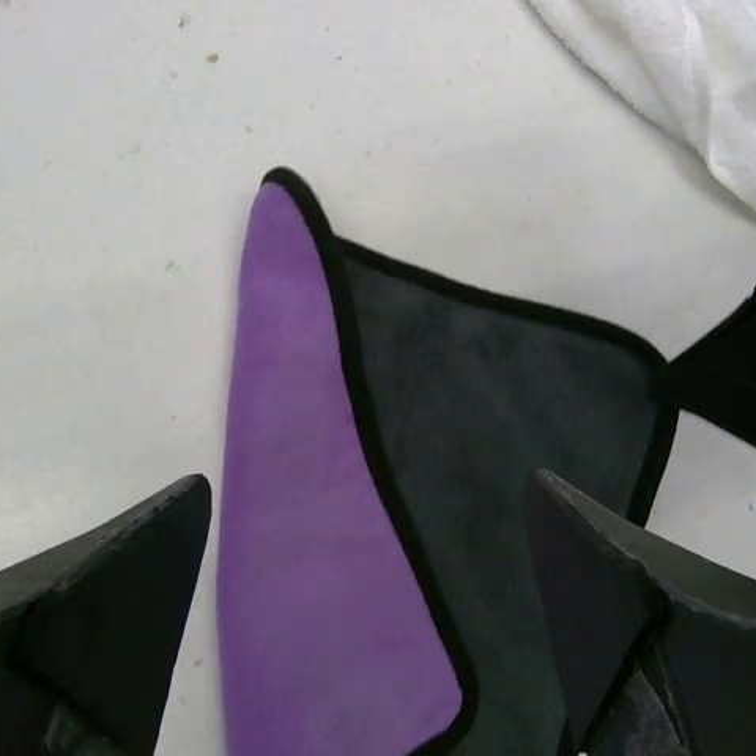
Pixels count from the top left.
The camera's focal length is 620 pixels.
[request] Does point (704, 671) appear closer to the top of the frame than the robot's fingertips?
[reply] No.
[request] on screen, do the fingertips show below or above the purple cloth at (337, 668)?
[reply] In the picture, the fingertips are above the purple cloth at (337, 668).
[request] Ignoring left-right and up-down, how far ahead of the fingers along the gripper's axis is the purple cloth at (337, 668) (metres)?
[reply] 0.009 metres forward.
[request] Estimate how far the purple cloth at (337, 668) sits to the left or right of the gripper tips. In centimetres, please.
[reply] About 2.2 centimetres left, I think.
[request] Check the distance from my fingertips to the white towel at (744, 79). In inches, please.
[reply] I'd put it at 14.8 inches.
